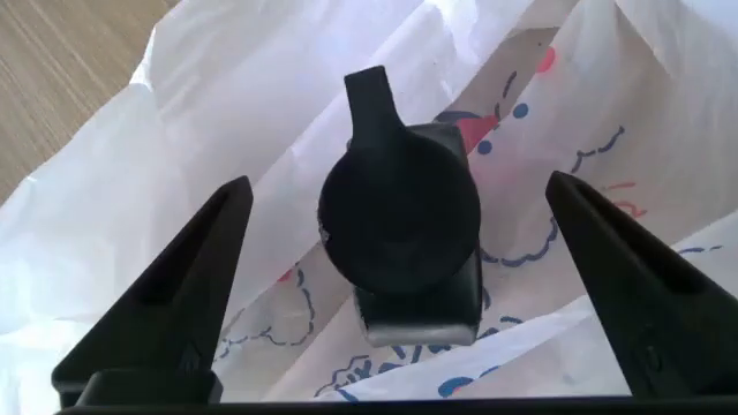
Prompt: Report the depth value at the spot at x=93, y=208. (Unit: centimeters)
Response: The spot at x=93, y=208 sits about 16.2 centimeters away.

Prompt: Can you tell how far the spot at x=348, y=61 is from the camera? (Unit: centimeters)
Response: Roughly 18.2 centimeters.

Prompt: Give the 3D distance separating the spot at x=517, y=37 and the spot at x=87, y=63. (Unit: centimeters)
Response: Roughly 27.3 centimeters in a straight line.

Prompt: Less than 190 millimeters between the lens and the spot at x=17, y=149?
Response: No

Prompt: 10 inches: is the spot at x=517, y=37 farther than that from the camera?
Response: No

